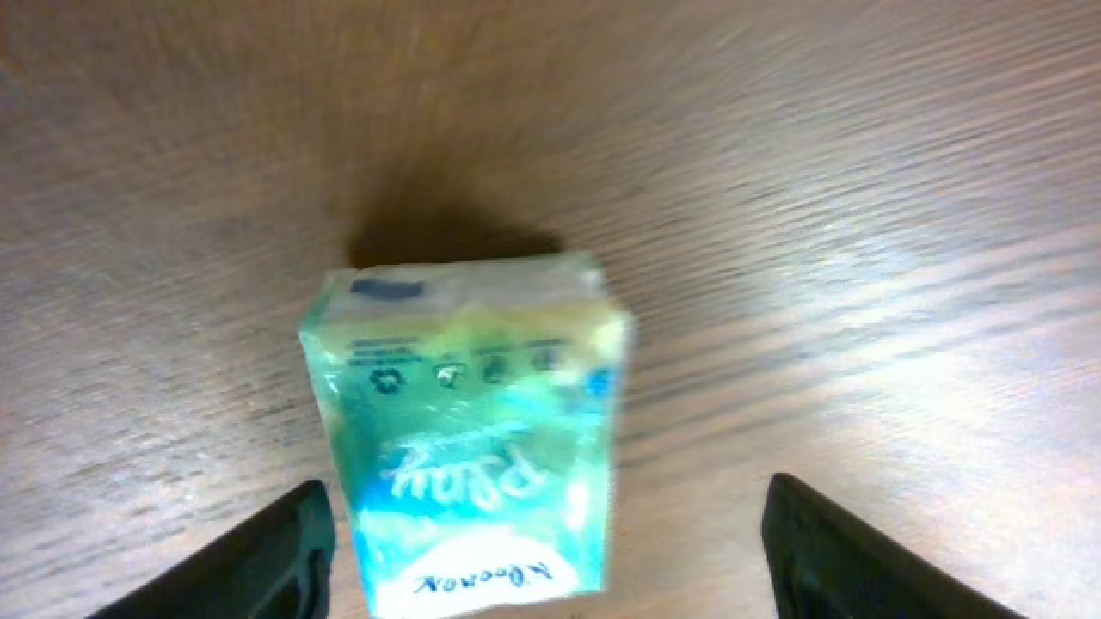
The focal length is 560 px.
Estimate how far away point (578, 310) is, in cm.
9.1
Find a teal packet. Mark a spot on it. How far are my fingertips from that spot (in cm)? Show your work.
Where the fingertips would meet: at (545, 507), depth ≈ 9.5 cm
Teal packet: at (468, 351), depth ≈ 8.6 cm
Ahead = object depth - fingertip depth = 8.6 - 9.5 = -0.9 cm
Right of the fingertips ≈ -1.2 cm
Down from the fingertips ≈ -2.7 cm
Total distance = √(ahead² + right² + down²) = √((-0.9)² + (-1.2)² + (-2.7)²) = 3.1 cm
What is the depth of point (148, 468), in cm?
12.1
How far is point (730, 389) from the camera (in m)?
0.141
